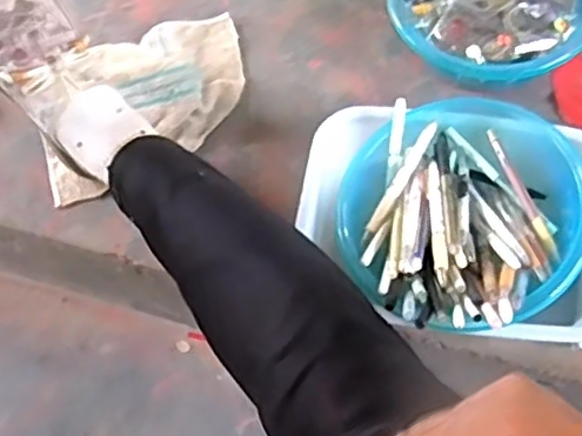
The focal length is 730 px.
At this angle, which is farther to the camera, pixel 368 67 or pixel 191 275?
pixel 368 67

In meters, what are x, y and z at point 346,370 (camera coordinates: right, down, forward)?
(0.039, 0.107, 0.520)

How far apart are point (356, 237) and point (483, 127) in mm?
168

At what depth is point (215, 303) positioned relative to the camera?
59.5 centimetres

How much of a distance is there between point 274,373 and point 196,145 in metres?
0.340

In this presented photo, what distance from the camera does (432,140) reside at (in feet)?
2.332

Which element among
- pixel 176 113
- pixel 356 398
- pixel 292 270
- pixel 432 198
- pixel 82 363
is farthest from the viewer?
pixel 82 363

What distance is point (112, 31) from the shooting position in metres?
0.902

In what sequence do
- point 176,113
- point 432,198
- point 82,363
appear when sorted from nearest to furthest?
1. point 432,198
2. point 176,113
3. point 82,363

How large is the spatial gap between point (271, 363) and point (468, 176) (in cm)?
27.7

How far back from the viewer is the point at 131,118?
27.75 inches

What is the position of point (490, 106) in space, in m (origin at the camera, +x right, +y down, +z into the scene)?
(0.192, -0.107, 0.687)

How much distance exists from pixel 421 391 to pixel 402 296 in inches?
3.82

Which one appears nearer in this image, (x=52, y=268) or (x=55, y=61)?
(x=55, y=61)

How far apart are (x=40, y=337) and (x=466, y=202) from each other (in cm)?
54.7

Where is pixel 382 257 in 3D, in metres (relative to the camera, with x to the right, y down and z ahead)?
(0.081, 0.035, 0.641)

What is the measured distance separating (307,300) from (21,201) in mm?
381

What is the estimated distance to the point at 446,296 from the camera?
1.968 ft

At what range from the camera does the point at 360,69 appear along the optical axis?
2.719 ft

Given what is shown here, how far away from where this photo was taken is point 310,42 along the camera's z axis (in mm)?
856

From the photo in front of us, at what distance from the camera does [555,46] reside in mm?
746

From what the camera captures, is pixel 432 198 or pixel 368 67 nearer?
pixel 432 198

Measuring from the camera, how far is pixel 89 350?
902 mm
